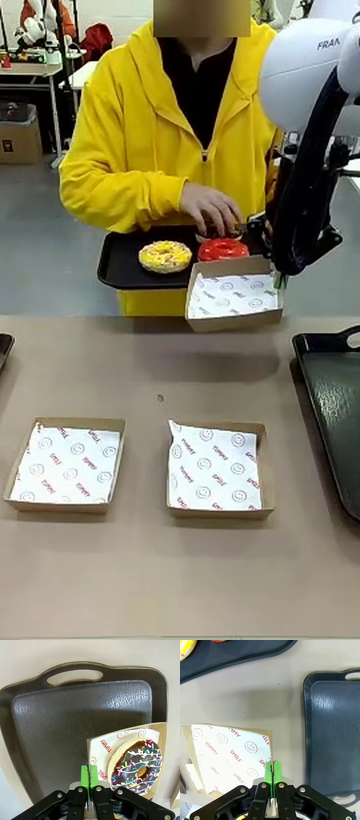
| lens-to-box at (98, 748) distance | 15.2 centimetres. |
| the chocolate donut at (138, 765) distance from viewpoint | 16.4 centimetres. |
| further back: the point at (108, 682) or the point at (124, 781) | The point at (108, 682). |
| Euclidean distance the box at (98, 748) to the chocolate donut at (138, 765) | 6.0 centimetres. |
